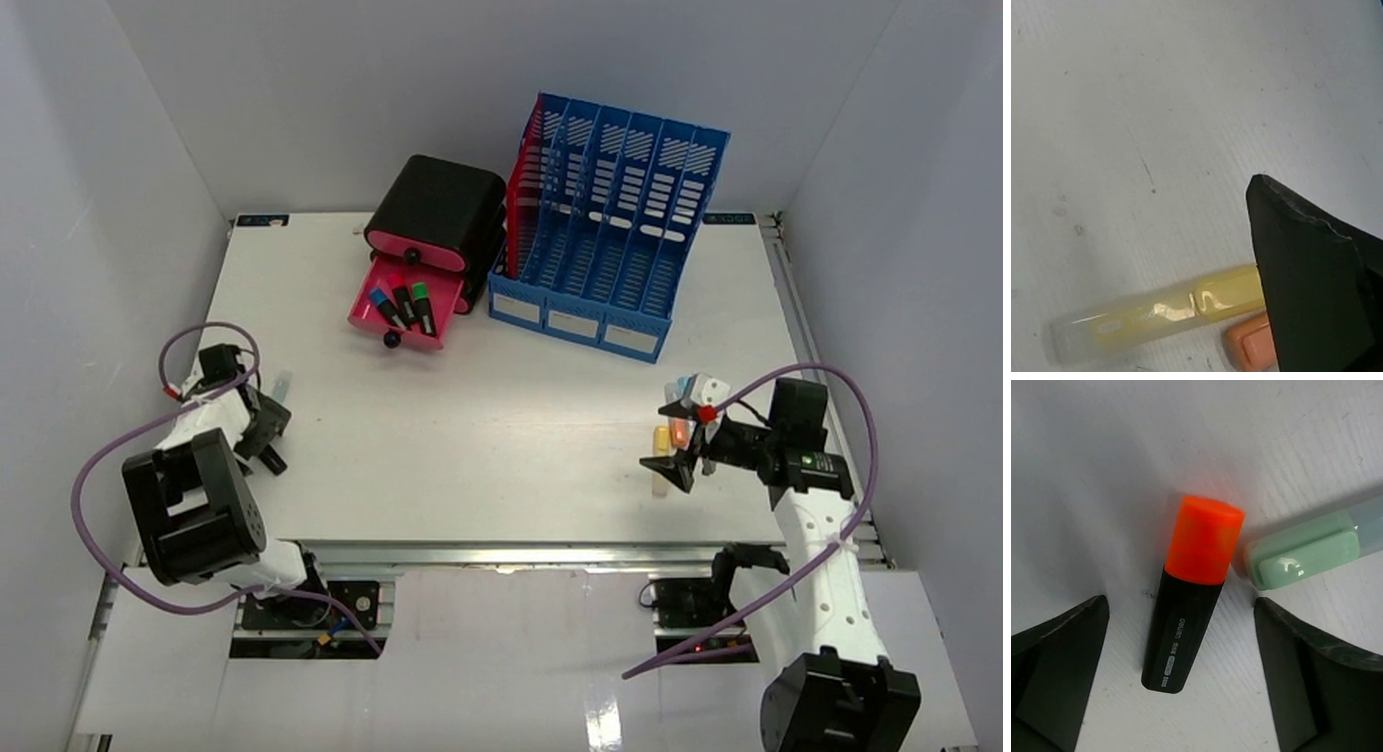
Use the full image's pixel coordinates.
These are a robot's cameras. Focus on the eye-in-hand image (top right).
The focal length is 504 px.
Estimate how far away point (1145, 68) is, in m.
0.317
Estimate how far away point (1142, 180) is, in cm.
29.3
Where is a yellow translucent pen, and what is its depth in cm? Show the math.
Position in the image: (1157, 317)
Edge pixels: (1148, 291), (1162, 338)
Size in pixels = sqrt((1162 - 1148)**2 + (338 - 291)**2) = 49 px
True size ~ 2.5 cm
Depth = focal length * true size / size in pixels = 504 * 2.5 / 49 = 25.7 cm
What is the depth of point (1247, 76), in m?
0.325
